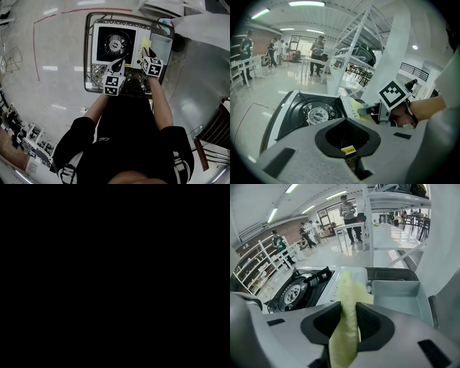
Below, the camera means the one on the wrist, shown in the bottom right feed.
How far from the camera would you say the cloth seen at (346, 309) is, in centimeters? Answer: 10.5 cm
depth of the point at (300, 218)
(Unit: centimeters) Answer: 316.3 cm
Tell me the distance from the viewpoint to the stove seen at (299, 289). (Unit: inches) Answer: 7.0 in
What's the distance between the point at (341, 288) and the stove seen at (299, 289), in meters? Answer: 0.143 m
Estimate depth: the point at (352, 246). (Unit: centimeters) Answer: 221.4 cm
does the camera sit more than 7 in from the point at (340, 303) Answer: Nope
